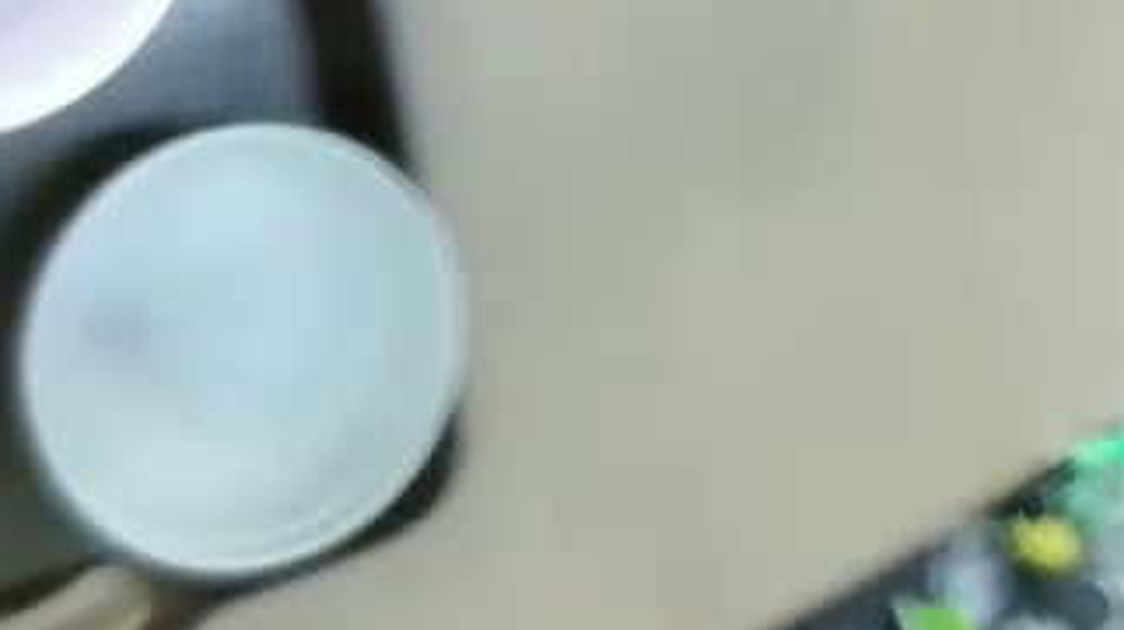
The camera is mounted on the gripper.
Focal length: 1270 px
- Estimate the white bowl located at [243, 327]'s real width, not how big it looks in the image.
- Just about 12.5 centimetres.
- Report the depth value at the white bowl located at [243, 327].
- Somewhere near 36.4 centimetres.
